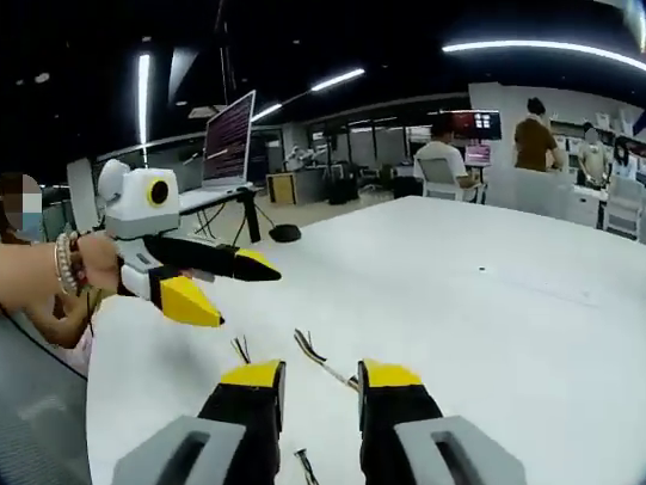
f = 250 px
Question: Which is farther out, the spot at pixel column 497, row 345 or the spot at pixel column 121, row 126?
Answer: The spot at pixel column 121, row 126.

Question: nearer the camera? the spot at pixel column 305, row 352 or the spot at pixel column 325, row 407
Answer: The spot at pixel column 325, row 407.

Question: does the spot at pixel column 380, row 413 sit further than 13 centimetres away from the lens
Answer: No.

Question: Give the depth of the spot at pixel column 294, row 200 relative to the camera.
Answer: 476.3 centimetres.

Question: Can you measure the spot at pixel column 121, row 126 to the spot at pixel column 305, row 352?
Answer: 530.9 centimetres.

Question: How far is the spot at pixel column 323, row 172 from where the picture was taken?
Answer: 491.9 centimetres.

